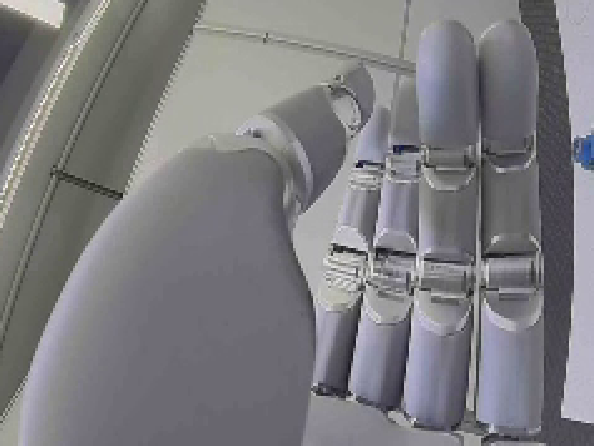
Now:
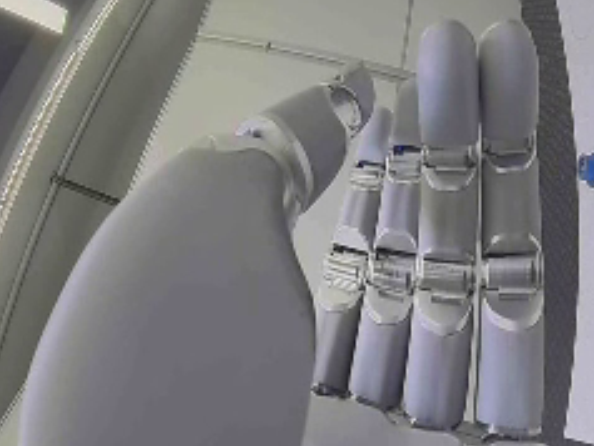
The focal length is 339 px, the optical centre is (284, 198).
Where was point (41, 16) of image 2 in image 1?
[39, 11]
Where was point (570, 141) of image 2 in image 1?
[565, 125]
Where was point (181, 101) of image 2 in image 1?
[180, 93]
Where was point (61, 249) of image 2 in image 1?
[61, 243]
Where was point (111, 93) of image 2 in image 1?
[109, 87]
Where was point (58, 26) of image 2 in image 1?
[56, 20]
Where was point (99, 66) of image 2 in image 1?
[97, 60]
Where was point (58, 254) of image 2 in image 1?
[58, 248]
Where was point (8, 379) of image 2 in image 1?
[10, 374]
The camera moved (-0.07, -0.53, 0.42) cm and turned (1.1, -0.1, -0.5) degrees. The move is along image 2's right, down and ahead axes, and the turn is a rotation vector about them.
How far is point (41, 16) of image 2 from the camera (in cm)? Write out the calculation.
Match in image 1: (39, 11)
Lens distortion: too large to triangulate
Estimated depth ≈ 112.5 cm
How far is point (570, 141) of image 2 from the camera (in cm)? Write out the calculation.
Match in image 1: (565, 125)
Lens distortion: too large to triangulate
Estimated depth ≈ 25.5 cm
